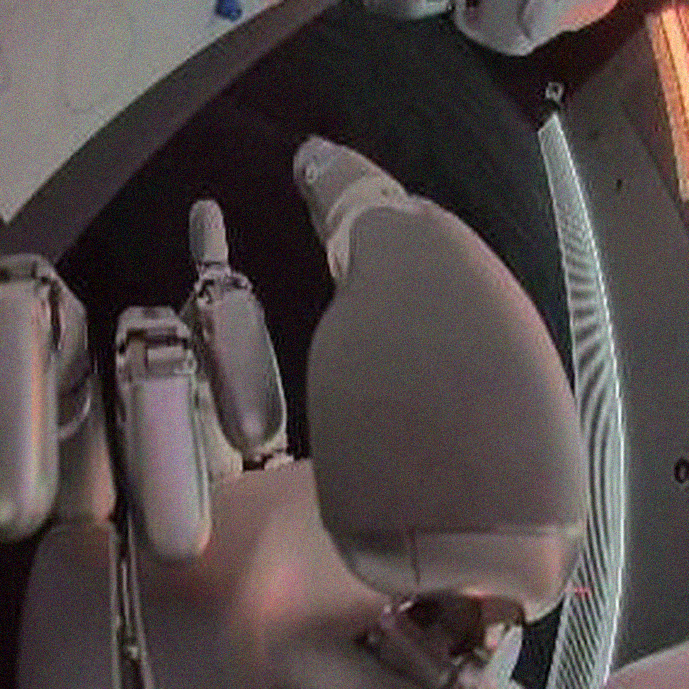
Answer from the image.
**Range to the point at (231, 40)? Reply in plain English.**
Close to 11.5 inches.

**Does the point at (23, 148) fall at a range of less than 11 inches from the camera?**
Yes.

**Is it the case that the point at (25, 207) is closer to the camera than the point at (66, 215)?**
Yes.

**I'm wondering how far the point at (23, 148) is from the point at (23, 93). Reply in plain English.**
Best guess: 1.3 inches.

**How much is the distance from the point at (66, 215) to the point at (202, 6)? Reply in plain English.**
7.3 inches

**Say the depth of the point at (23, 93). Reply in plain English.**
Looks like 3.5 inches.

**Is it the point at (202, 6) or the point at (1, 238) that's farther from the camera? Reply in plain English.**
Probably the point at (202, 6).

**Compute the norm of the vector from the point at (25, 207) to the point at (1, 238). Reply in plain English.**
Best guess: 1.0 inches.

